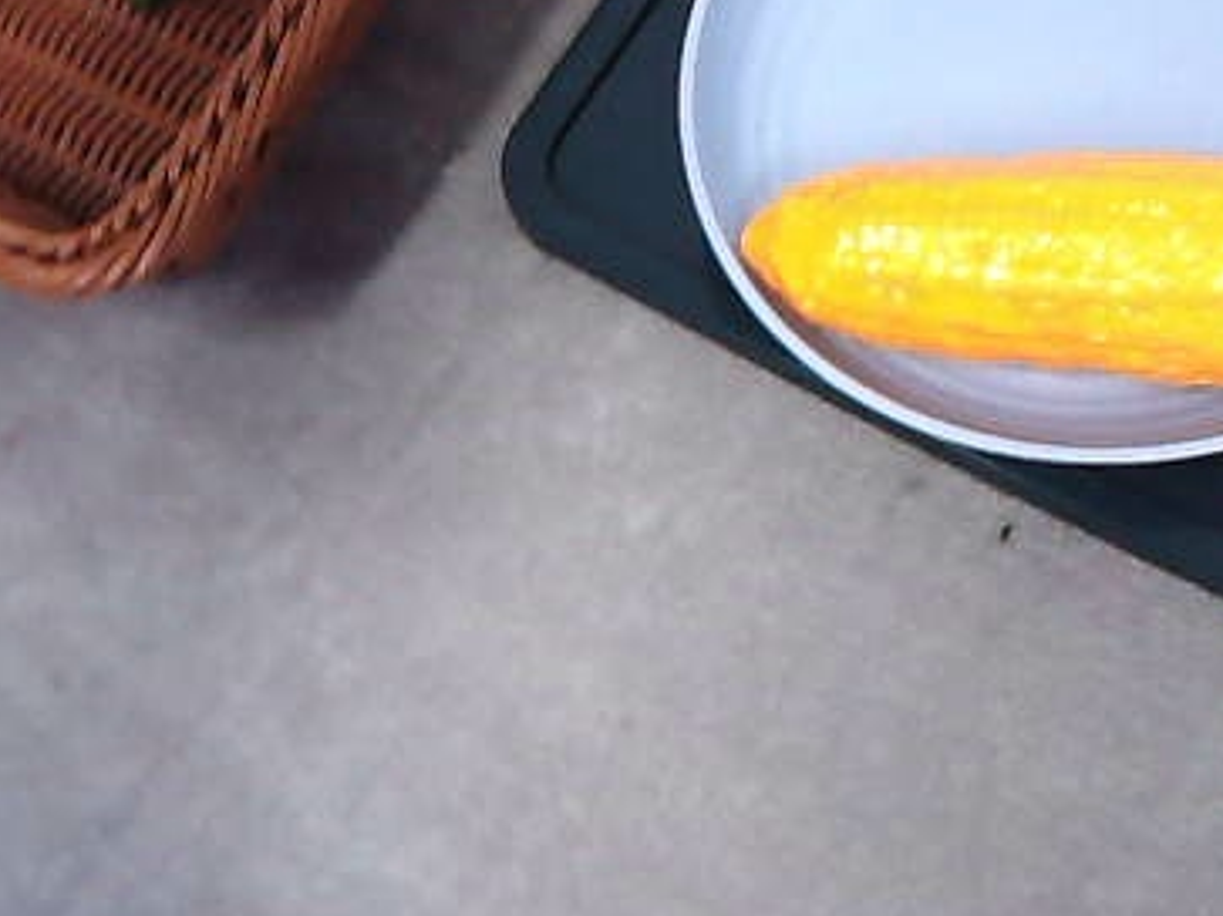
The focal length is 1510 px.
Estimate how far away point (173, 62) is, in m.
0.427
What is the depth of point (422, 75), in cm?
42.1
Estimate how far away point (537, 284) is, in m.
0.397
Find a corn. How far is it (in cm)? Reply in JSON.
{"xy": [1207, 271], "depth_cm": 31.3}
